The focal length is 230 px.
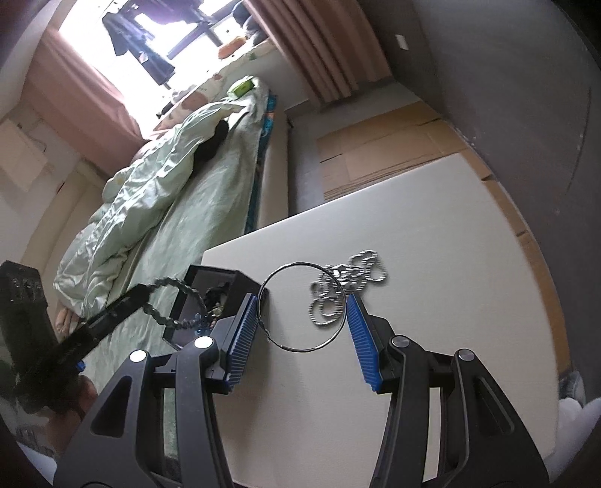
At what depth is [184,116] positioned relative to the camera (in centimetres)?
145.8

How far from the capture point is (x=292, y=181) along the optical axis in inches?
45.56

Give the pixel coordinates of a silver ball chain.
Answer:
(346, 287)

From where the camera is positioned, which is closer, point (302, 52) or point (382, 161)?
point (382, 161)

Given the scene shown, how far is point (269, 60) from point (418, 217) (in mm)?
1554

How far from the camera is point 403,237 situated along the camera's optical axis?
226mm

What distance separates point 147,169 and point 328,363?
1.25m

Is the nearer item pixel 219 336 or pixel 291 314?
pixel 219 336

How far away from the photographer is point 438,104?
32.64 inches

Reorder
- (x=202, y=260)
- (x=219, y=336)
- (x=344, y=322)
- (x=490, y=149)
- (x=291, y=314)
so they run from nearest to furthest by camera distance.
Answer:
(x=219, y=336) → (x=344, y=322) → (x=291, y=314) → (x=202, y=260) → (x=490, y=149)

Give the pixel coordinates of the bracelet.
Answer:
(177, 289)

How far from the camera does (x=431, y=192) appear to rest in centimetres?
23.1

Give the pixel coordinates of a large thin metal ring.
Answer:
(304, 306)

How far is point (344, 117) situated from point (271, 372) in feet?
4.62

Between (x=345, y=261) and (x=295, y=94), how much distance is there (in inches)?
62.46

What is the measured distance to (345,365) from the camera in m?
0.19

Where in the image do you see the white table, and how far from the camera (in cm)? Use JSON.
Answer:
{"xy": [432, 300], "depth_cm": 17.8}

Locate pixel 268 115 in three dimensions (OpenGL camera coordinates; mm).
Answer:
(-170, 645, -1057)

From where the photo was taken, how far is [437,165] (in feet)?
0.79

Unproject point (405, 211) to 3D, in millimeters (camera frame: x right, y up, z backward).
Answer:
(117, 32, -239)

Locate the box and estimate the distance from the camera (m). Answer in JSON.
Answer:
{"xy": [210, 276], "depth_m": 0.300}

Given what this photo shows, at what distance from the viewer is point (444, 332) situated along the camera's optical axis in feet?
0.52
